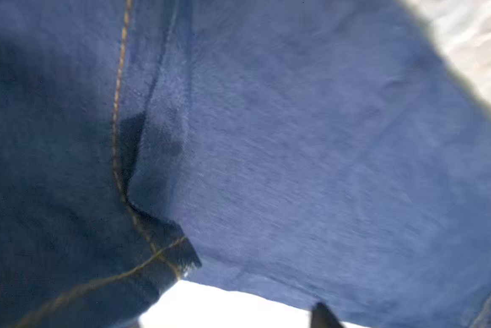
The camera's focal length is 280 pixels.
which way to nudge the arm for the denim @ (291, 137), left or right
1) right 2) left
1
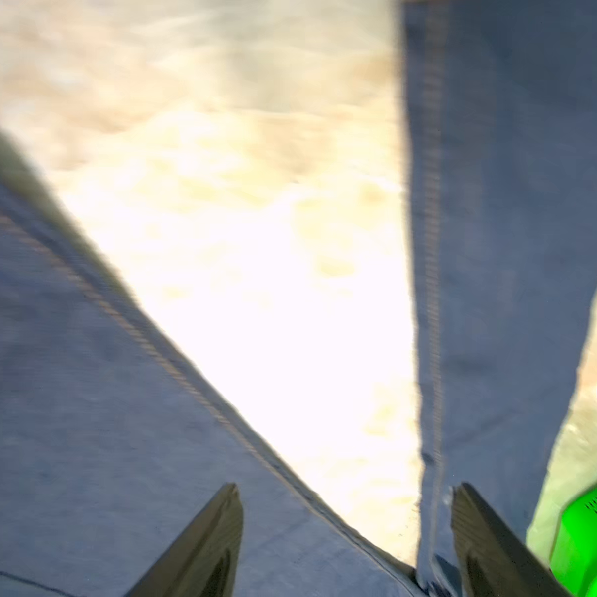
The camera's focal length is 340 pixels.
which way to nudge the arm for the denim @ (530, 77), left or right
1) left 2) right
2
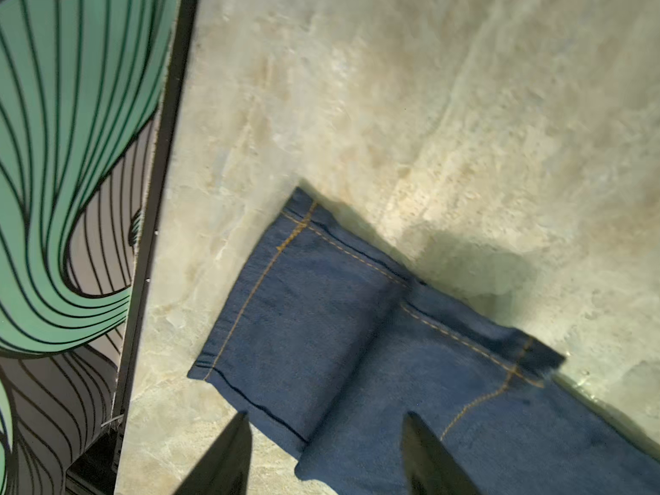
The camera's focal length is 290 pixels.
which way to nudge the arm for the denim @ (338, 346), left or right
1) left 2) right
2
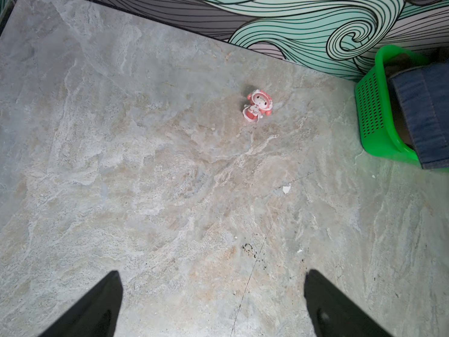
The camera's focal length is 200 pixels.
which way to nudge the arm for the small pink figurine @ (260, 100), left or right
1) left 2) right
2
